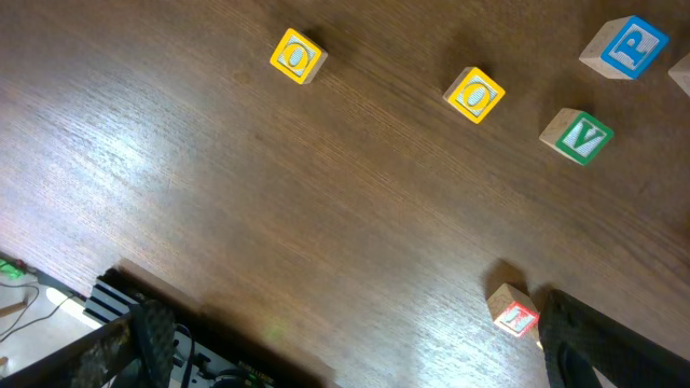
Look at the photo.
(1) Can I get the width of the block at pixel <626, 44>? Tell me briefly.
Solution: The block at pixel <626, 44> is roughly 4.0 centimeters across.
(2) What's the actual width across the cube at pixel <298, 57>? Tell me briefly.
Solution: For the cube at pixel <298, 57>, the width is 3.5 centimeters.
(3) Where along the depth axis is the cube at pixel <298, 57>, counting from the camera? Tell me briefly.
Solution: From where the picture was taken, the cube at pixel <298, 57> is about 26.3 centimeters away.
